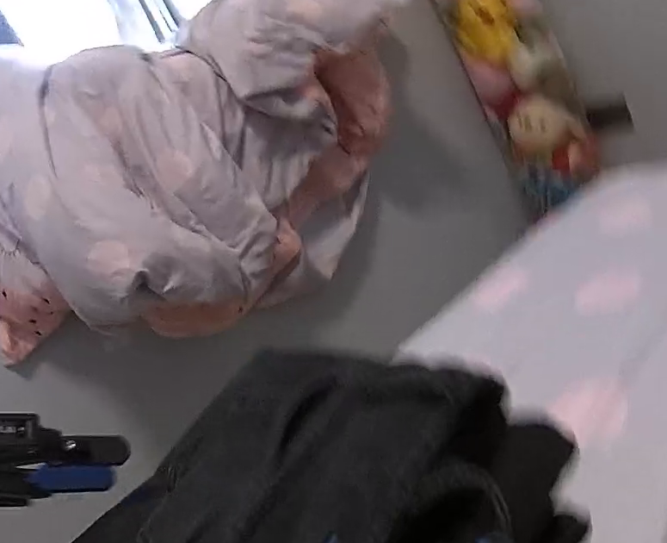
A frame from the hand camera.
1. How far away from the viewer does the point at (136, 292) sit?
85.7cm.
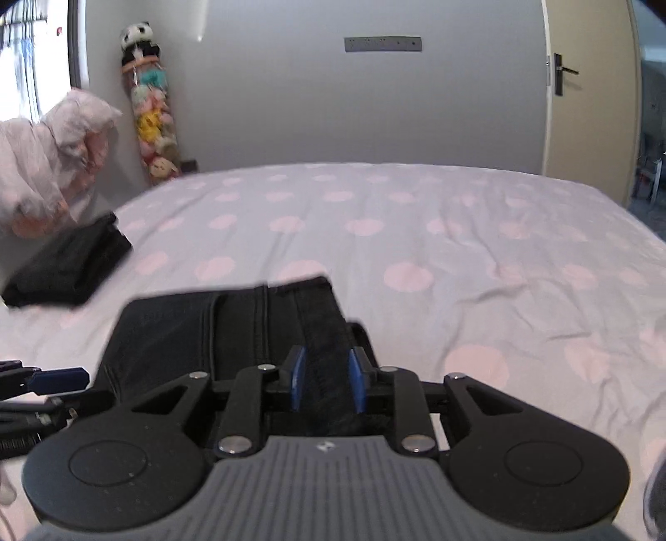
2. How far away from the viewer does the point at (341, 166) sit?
91.4cm.
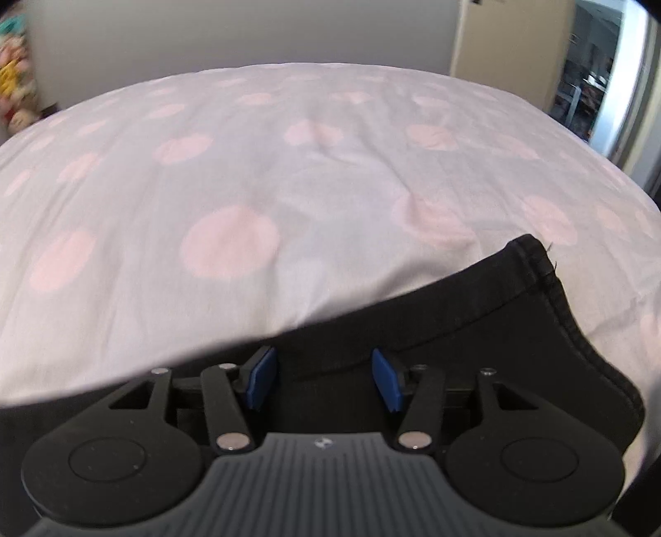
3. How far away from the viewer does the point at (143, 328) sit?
15.2cm.
